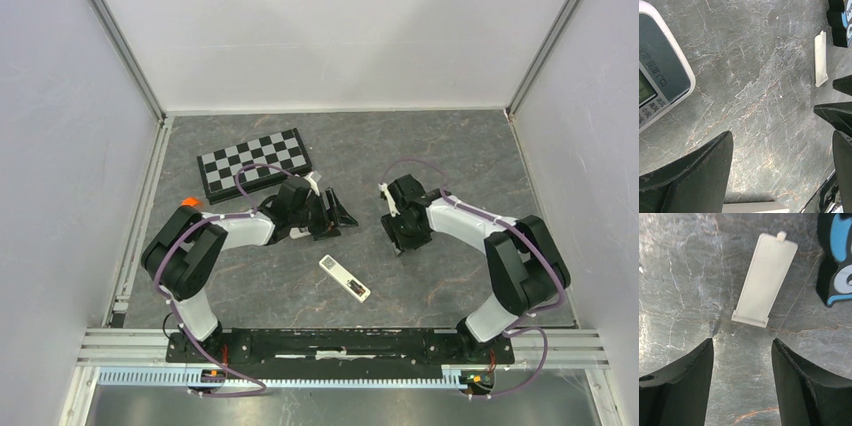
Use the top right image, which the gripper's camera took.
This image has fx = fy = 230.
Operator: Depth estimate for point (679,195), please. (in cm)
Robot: In camera coordinates, point (679,195) has a depth of 7.7 cm.
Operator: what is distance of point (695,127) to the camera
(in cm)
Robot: The distance between the lens and point (695,127) is 16.7 cm.
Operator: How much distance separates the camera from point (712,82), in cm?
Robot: Along the camera's viewing axis, point (712,82) is 16.6 cm out.
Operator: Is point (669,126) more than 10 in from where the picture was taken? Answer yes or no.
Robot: No.
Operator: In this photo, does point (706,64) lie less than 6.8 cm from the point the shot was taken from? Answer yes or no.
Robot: No.
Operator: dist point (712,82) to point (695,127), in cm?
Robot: A straight line from point (712,82) to point (695,127) would be 3.4 cm long.
